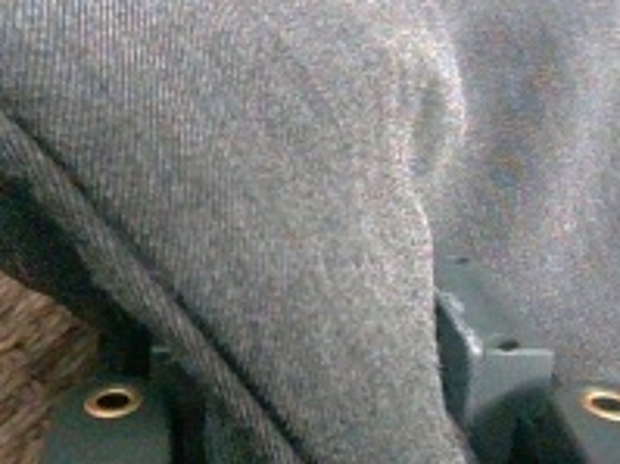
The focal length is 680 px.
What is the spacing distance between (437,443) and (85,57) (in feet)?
0.176

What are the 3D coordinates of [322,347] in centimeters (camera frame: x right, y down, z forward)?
(0.1, 1.2, 7.0)

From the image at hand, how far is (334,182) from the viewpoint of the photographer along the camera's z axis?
0.076 meters

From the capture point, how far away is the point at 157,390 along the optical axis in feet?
0.244

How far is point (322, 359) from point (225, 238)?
0.63 inches

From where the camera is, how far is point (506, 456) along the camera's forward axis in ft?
0.259

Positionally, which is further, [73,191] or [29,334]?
[29,334]

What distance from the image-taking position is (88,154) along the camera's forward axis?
6.6 centimetres

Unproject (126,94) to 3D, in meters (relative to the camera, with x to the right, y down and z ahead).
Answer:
(-0.018, -0.013, 0.066)

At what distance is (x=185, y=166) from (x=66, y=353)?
0.148 metres

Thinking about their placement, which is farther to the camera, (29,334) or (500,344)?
(29,334)

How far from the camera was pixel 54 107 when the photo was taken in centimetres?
6.5

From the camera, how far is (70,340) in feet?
0.647

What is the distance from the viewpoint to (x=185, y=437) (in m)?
0.074

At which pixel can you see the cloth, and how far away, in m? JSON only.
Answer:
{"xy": [300, 288], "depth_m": 0.070}

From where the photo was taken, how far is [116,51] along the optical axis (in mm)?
67
